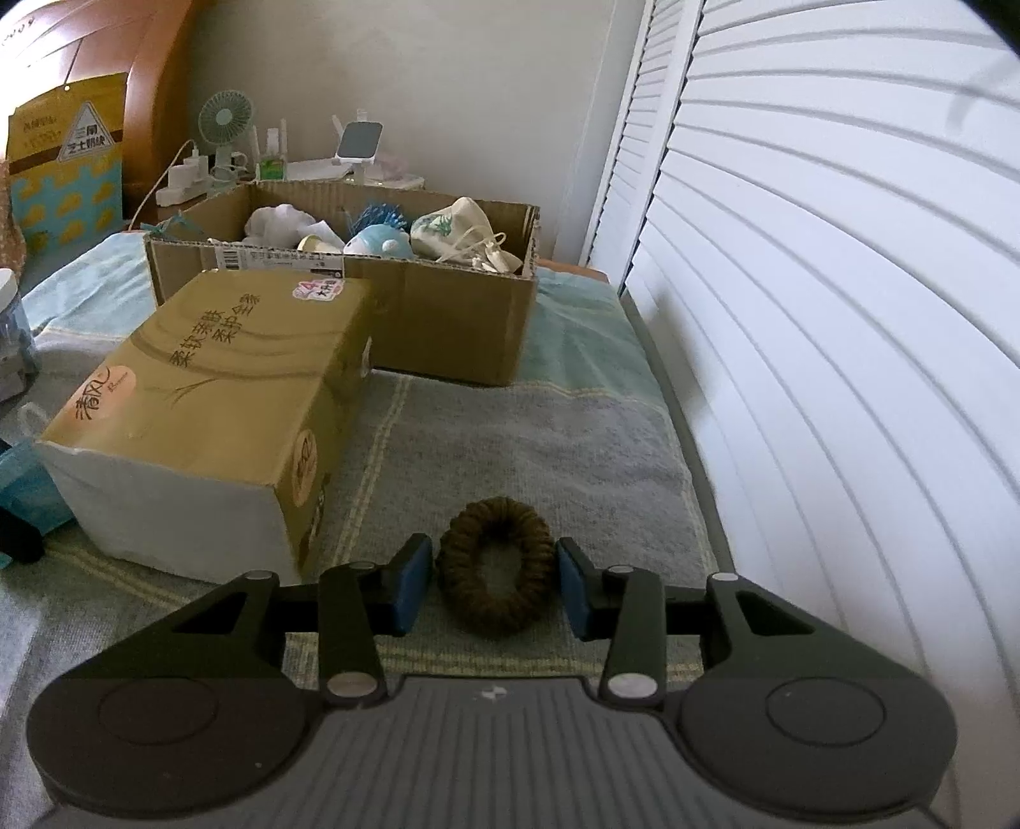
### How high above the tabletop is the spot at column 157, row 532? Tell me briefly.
Its height is 0.027 m.

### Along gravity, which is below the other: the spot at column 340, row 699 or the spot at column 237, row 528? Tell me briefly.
The spot at column 237, row 528 is lower.

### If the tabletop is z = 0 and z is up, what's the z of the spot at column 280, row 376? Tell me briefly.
It's 0.058 m up.

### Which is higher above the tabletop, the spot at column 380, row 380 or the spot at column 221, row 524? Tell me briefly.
It's the spot at column 221, row 524.

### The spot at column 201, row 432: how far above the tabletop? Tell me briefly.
Its height is 0.058 m.

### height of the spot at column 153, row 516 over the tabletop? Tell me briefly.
Its height is 0.036 m.

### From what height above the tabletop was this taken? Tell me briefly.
It's 0.146 m up.

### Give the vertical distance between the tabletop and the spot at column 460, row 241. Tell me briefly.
It's 0.048 m up.

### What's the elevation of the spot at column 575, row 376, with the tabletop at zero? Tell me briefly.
It's 0.000 m up.

